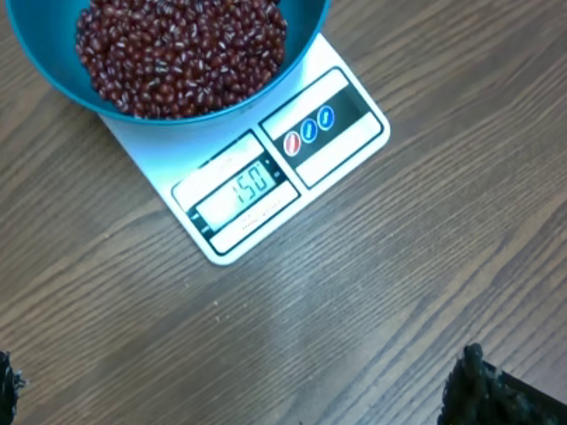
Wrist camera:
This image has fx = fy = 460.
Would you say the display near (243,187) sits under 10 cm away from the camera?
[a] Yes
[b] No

[b]

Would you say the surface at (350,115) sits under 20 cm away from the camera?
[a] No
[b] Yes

[a]

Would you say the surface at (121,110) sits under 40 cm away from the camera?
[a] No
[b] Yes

[b]

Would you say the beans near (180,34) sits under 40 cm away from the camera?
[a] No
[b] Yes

[b]

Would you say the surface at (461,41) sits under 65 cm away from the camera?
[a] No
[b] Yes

[b]

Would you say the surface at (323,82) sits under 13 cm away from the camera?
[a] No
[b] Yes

[a]

